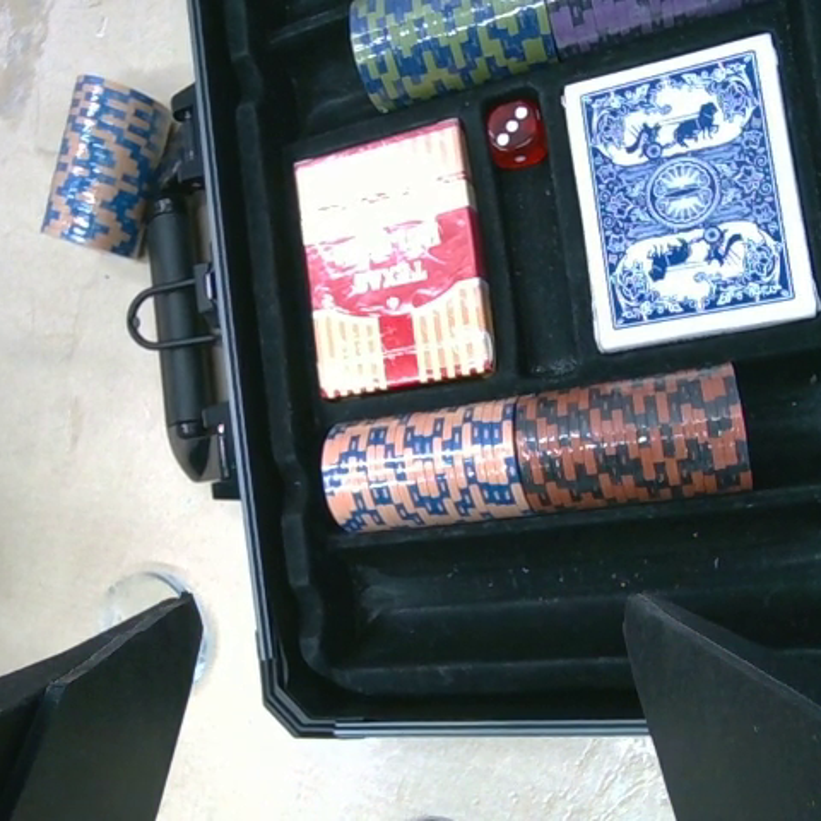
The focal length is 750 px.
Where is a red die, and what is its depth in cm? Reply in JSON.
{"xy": [513, 120], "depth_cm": 25.5}
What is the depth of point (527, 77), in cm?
25.5
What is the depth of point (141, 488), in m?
0.337
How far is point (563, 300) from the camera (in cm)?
26.7
